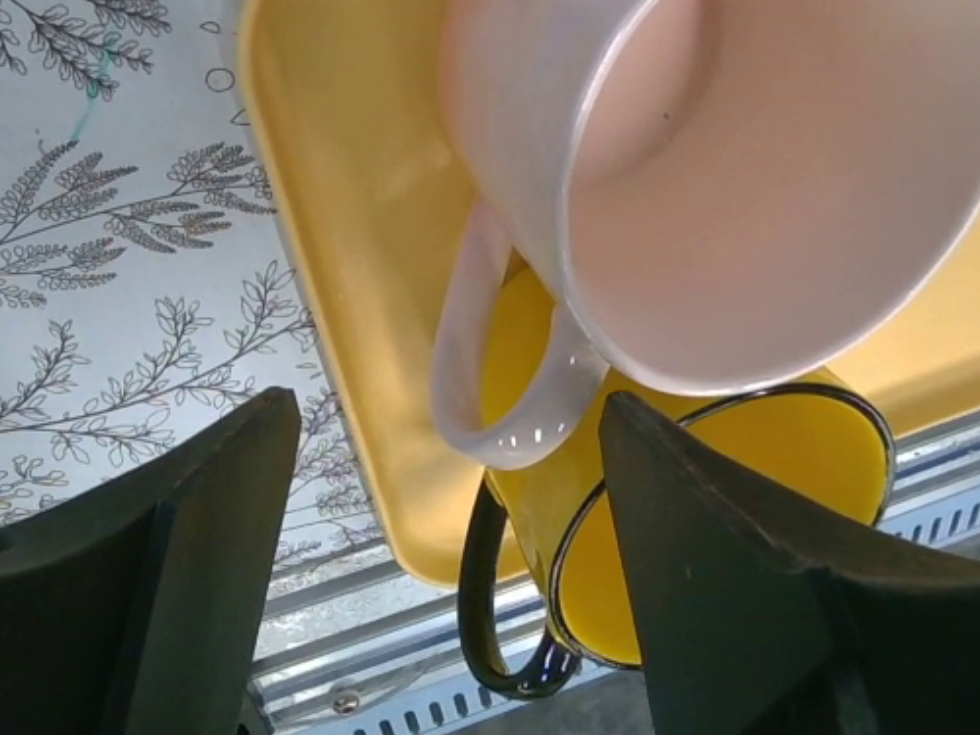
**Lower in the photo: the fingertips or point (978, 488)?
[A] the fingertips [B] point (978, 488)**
[B]

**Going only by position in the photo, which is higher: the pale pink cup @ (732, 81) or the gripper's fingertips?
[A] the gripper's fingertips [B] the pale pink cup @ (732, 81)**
[B]

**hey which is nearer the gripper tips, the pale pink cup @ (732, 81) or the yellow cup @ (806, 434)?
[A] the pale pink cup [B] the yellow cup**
[B]

